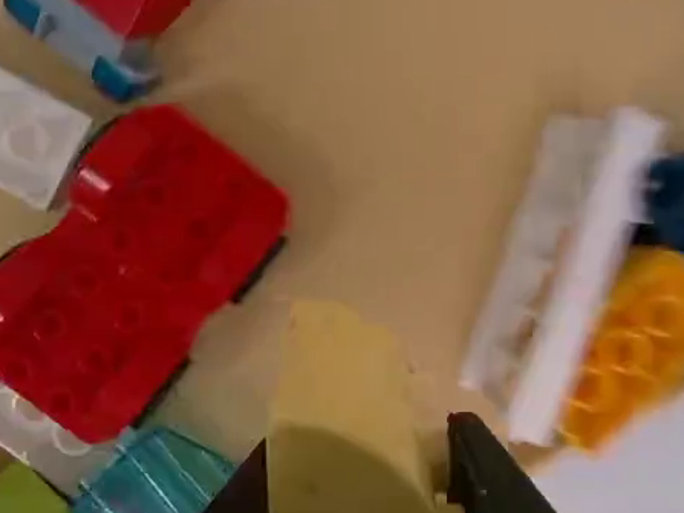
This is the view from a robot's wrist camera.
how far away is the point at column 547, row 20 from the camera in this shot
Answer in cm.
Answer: 18.7 cm.
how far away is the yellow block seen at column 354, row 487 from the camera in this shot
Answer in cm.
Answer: 6.6 cm.
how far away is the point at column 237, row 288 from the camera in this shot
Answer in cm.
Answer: 17.8 cm.
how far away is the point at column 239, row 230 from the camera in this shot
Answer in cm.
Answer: 17.1 cm.
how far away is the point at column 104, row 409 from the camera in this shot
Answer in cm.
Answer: 17.3 cm.
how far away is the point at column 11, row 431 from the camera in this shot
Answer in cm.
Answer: 19.4 cm.
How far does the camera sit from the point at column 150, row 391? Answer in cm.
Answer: 17.3 cm.
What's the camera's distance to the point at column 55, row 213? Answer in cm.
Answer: 19.7 cm.
